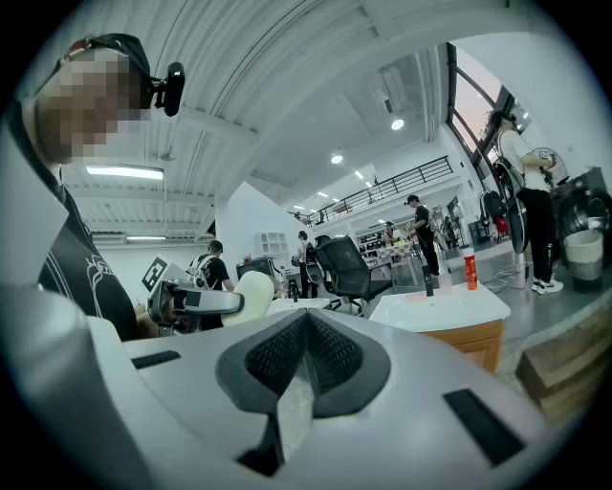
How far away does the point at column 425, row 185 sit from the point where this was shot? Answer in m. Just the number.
4.70

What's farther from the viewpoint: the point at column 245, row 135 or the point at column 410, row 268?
point at column 410, row 268

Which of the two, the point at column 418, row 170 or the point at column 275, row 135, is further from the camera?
point at column 418, row 170

